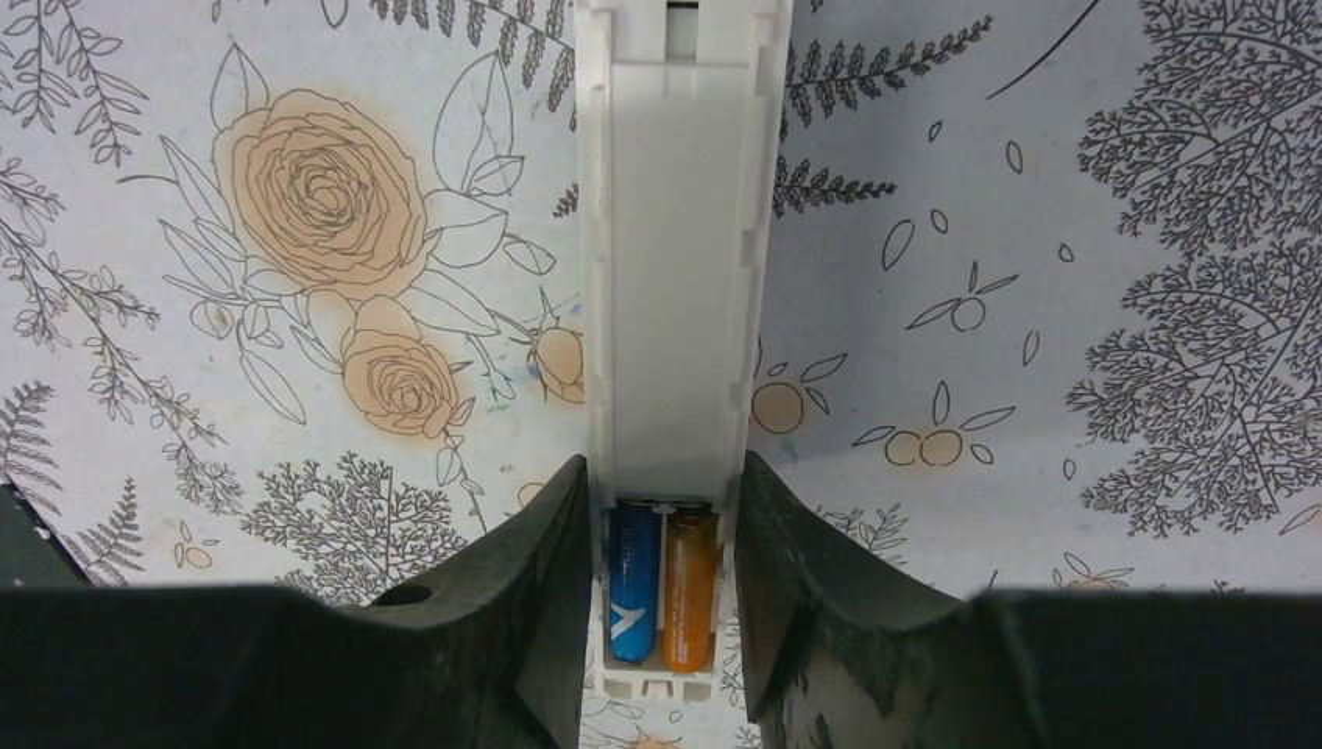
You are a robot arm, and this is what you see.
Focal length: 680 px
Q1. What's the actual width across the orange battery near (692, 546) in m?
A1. About 0.010 meters.

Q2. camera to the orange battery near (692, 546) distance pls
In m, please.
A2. About 0.133 meters.

